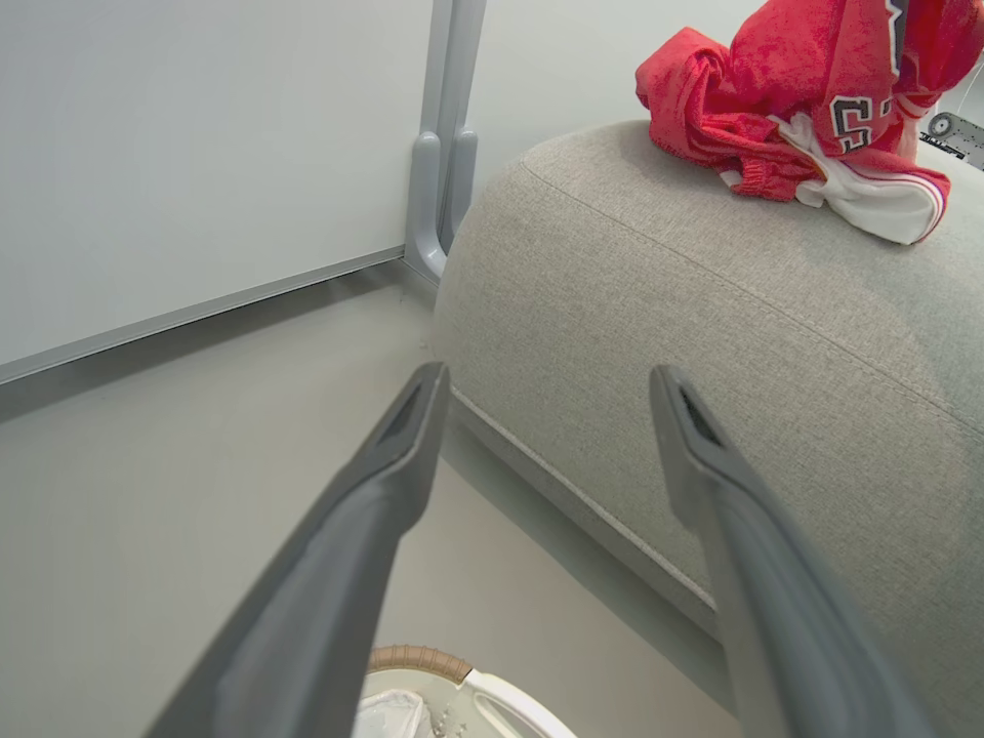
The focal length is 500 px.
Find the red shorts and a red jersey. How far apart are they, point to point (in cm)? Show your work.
Red shorts: at (698, 93), depth: about 32.5 cm
Red jersey: at (852, 62), depth: about 28.7 cm
Difference in the image plane: about 8.0 cm
Depth difference = 32.5 - 28.7 = 3.8 cm
Total distance = sqrt(difference in the image plane^2 + depth difference^2) = sqrt(8.0^2 + 3.8^2) = 8.9 cm
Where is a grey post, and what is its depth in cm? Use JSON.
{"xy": [442, 154], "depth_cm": 67.8}
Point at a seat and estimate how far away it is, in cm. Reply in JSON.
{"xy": [801, 410], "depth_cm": 29.5}
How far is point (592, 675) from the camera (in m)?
0.428
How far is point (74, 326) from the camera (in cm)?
44.5
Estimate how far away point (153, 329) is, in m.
0.506
